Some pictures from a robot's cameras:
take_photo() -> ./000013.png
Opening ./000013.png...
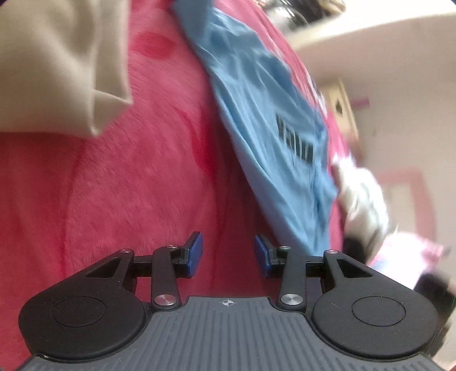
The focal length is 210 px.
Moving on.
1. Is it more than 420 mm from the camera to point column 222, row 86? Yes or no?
No.
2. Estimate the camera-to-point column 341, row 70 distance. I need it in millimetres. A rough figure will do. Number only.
1377
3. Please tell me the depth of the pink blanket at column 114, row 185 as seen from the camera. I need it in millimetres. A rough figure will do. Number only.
118
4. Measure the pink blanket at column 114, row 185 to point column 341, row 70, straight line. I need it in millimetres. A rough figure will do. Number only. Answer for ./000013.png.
1863
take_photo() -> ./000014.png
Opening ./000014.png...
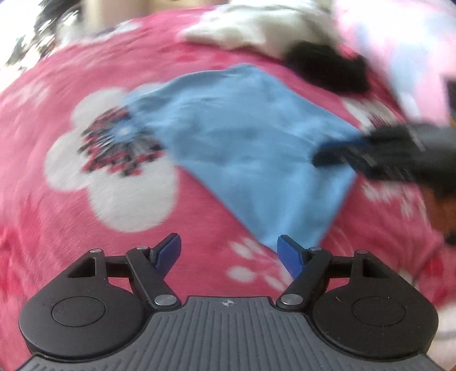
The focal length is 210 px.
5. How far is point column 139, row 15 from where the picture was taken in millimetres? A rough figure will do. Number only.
1072
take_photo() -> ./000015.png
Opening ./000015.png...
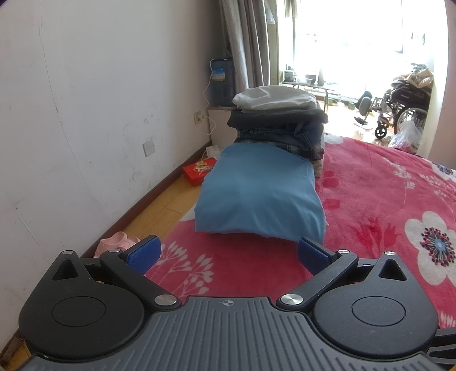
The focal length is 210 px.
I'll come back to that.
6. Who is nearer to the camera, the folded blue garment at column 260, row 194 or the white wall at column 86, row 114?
folded blue garment
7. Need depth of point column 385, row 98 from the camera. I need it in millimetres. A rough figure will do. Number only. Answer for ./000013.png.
1398
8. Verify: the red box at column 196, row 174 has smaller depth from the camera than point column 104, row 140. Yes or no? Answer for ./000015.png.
No.
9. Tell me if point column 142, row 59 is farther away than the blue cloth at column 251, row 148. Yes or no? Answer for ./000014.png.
Yes.
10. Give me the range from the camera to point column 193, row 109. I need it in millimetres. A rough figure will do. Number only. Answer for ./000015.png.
1306
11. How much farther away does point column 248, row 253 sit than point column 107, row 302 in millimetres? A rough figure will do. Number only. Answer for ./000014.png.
131
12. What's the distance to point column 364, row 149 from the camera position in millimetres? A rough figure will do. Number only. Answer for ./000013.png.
1453
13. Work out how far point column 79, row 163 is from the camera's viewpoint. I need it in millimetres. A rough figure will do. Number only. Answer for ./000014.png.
198
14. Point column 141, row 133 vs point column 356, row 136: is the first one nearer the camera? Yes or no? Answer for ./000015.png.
Yes.
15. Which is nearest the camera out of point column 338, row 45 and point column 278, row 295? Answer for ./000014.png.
point column 278, row 295
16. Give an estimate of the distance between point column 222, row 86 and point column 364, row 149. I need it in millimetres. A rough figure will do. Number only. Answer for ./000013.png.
1674
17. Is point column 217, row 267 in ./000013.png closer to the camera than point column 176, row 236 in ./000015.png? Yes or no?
Yes.
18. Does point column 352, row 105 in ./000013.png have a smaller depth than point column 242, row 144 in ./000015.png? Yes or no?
No.
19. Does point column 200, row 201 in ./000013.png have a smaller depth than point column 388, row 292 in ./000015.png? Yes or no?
No.
